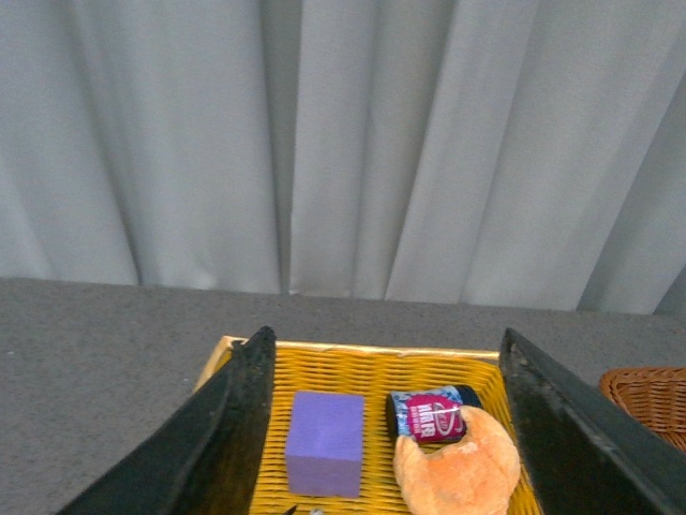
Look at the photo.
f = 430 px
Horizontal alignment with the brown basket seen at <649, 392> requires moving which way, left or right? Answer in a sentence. Compared with the jaws, the brown basket seen at <649, 392> is off to the right.
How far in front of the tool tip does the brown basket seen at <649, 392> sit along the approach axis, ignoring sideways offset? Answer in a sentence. Along the tool axis, the brown basket seen at <649, 392> sits beyond the tool tip by 0.209 meters.
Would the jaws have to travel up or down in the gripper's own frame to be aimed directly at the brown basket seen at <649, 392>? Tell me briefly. You'd move down.
